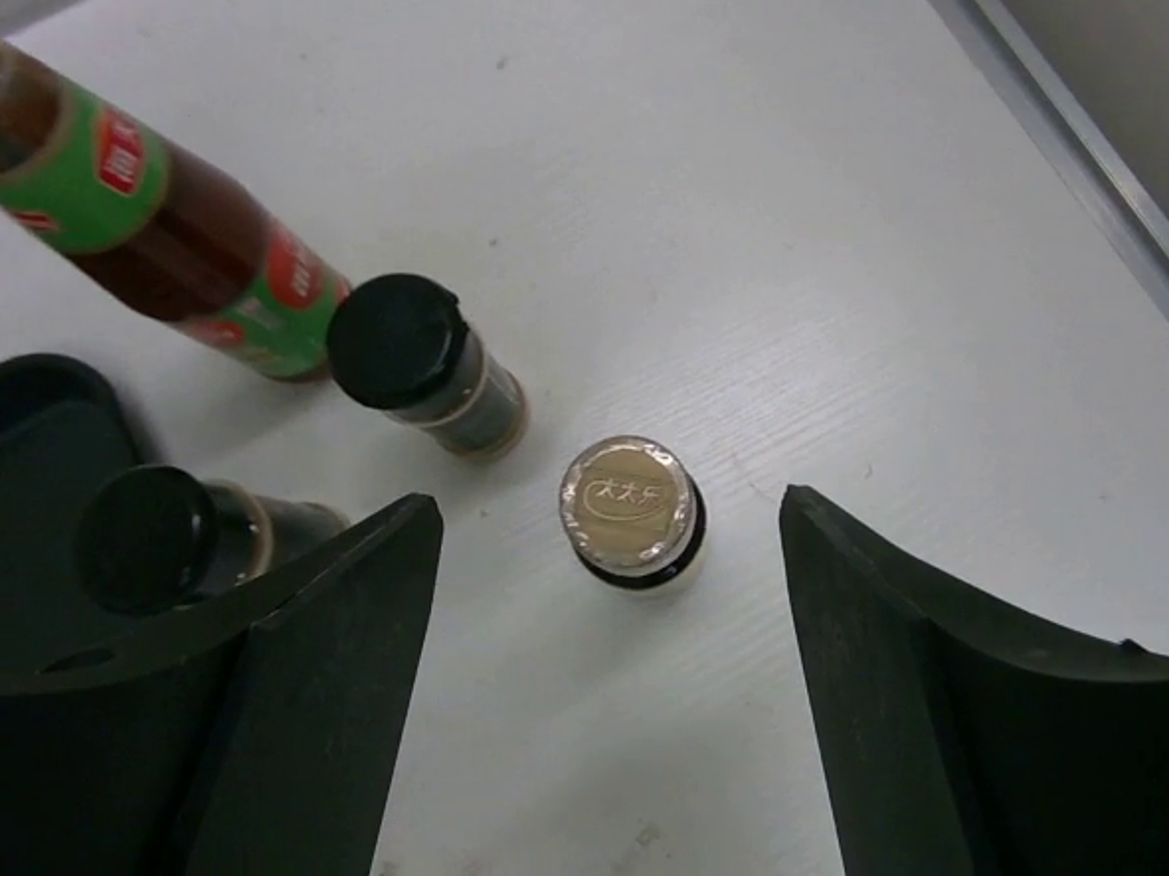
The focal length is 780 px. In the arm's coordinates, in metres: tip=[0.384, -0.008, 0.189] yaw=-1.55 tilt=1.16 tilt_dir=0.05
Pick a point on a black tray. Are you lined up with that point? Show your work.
Black tray: pixel (66, 439)
Spot straight below the gripper: (614, 517)
Offset right in the image ≈ -0.252 m
Offset up in the image ≈ 0.059 m
Image right, in the arm's axes = (cos(yaw), sin(yaw)) = (cos(-1.55), sin(-1.55)) = (0.021, -1.000)
Image up, in the arm's axes = (-sin(yaw), cos(yaw)) = (1.000, 0.021)
Move = offset right × image right + offset up × image up = -0.252 × (0.021, -1.000) + 0.059 × (1.000, 0.021) = (0.054, 0.253) m
Goal = tip + move = (0.384, -0.008) + (0.054, 0.253) = (0.438, 0.245) m
Length of the move = √(0.054² + 0.253²) = 0.259 m
Lined up (within 0.02 m)? 0.259 ≥ 0.02, so no
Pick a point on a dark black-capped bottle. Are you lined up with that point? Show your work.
Dark black-capped bottle: pixel (408, 356)
Spot straight below the gripper: (614, 517)
Offset right in the image ≈ -0.063 m
Offset up in the image ≈ 0.053 m
Image right, in the arm's axes = (cos(yaw), sin(yaw)) = (cos(-1.55), sin(-1.55)) = (0.021, -1.000)
Image up, in the arm's axes = (-sin(yaw), cos(yaw)) = (1.000, 0.021)
Move = offset right × image right + offset up × image up = -0.063 × (0.021, -1.000) + 0.053 × (1.000, 0.021) = (0.052, 0.064) m
Goal = tip + move = (0.384, -0.008) + (0.052, 0.064) = (0.436, 0.056) m
Length of the move = √(0.052² + 0.064²) = 0.082 m
Lined up (within 0.02 m)? 0.082 ≥ 0.02, so no
